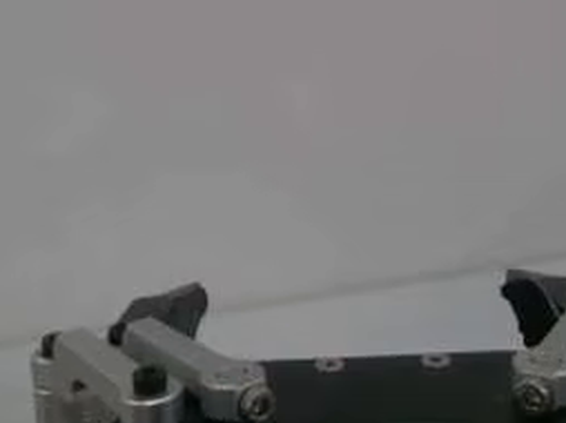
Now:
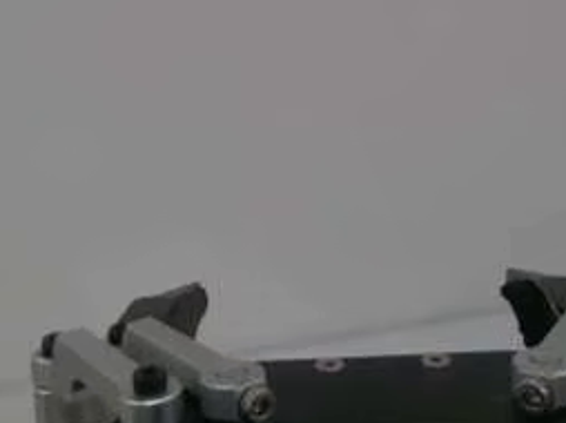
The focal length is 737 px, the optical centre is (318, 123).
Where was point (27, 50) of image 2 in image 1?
[45, 3]
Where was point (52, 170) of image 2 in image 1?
[70, 124]
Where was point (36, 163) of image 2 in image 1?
[55, 117]
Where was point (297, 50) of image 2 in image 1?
[314, 4]
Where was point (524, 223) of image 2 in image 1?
[538, 179]
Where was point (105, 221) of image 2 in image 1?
[123, 175]
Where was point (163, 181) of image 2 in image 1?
[180, 135]
